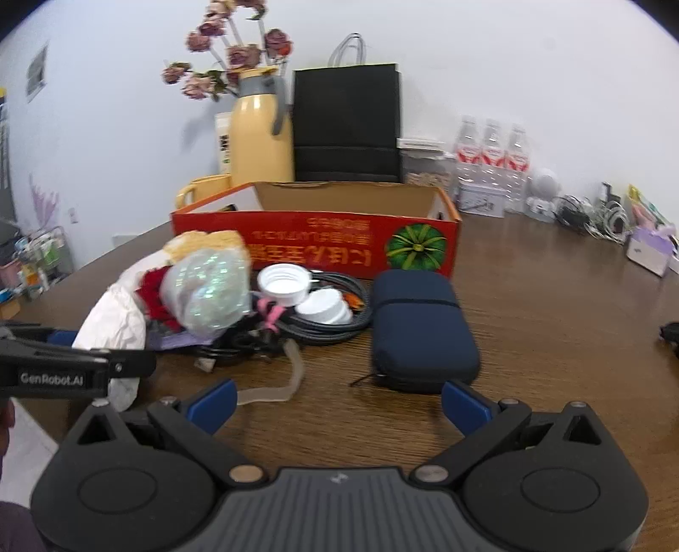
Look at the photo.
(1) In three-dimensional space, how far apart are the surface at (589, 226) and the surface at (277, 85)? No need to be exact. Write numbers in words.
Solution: seven hundred sixty-seven millimetres
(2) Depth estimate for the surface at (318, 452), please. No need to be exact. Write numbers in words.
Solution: one hundred fifty-six millimetres
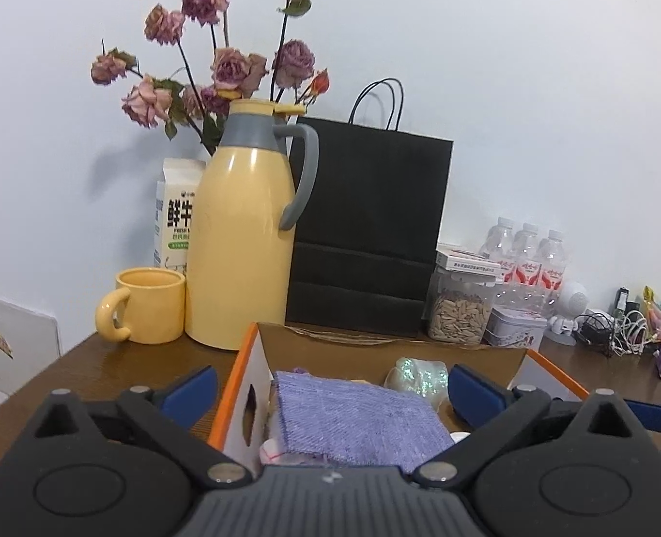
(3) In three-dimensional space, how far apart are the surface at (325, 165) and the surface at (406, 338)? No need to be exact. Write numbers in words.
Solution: three hundred eleven millimetres
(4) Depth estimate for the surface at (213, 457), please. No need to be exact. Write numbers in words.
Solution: sixty-three millimetres
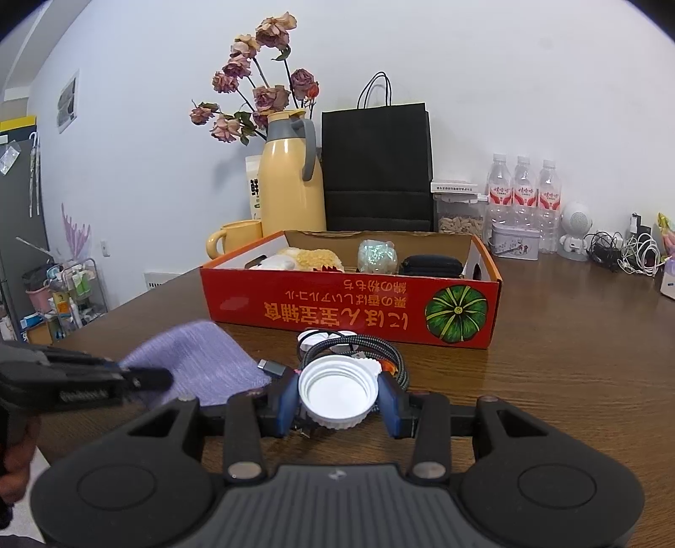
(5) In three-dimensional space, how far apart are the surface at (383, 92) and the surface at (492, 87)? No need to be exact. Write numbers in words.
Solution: two hundred seventy-eight millimetres
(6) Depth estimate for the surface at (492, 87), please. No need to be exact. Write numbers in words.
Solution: five hundred fifty-eight millimetres
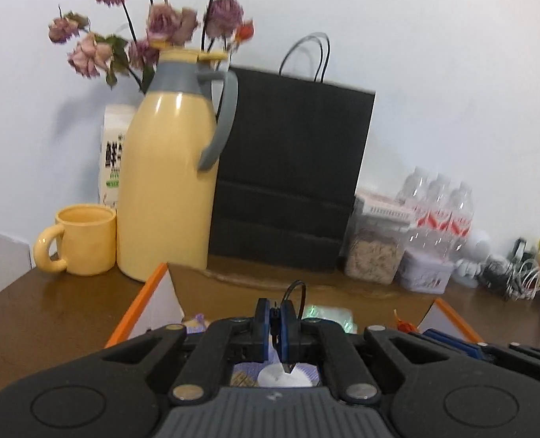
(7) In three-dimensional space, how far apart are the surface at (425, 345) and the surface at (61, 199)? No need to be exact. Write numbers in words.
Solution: eight hundred two millimetres
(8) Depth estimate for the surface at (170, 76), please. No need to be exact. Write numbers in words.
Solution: three hundred thirty-three millimetres
